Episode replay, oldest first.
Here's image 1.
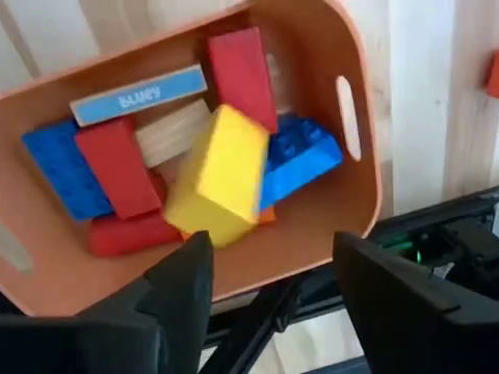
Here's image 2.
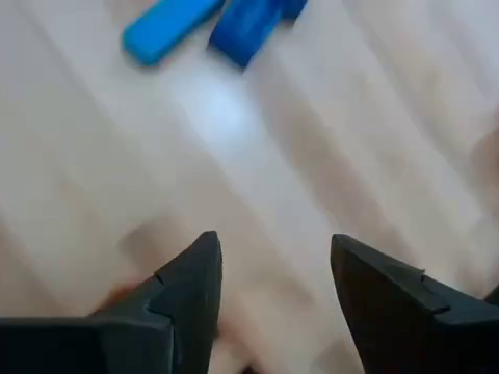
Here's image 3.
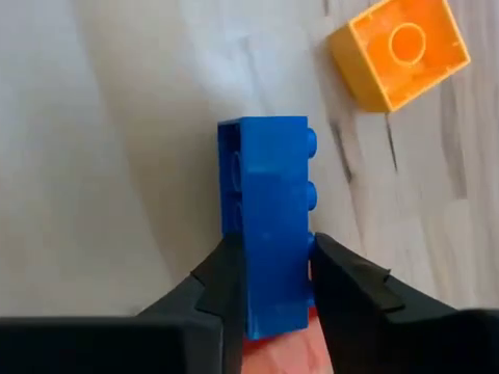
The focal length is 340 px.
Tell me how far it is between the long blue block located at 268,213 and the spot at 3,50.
Roughly 10.4 centimetres
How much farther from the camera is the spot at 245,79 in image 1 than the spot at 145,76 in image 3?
6.8 centimetres
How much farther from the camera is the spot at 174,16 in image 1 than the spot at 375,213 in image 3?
5.5 centimetres
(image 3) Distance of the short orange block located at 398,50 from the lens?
Roughly 11.1 centimetres
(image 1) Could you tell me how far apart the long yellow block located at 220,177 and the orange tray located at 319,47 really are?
Roughly 8.6 centimetres
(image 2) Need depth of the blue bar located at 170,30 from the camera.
Roughly 22.2 centimetres
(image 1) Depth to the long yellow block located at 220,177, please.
Roughly 16.2 centimetres
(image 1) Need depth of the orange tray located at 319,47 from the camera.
Roughly 17.5 centimetres
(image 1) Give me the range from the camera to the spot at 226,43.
Roughly 17.7 centimetres
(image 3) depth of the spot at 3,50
Roughly 11.1 centimetres
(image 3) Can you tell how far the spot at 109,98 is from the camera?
Roughly 11.9 centimetres
